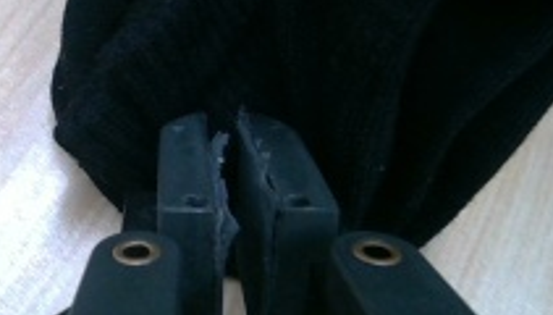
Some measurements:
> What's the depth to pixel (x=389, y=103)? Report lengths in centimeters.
8 centimetres
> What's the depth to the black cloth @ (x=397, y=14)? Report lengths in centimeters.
7 centimetres
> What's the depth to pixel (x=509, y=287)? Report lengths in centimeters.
13 centimetres
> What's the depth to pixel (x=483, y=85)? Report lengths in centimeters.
7 centimetres
